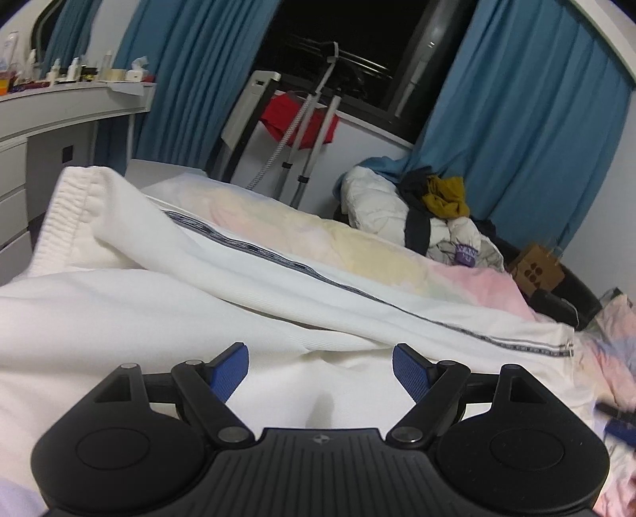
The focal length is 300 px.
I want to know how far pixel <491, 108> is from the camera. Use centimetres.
Maybe 134.1 cm.
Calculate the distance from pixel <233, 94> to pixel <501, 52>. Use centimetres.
About 154.2 cm.
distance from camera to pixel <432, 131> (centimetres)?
That's 132.1 cm.
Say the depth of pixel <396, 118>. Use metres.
Looks like 1.545 m.
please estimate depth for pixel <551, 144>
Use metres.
Around 1.379 m.
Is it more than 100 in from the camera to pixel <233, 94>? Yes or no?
No.
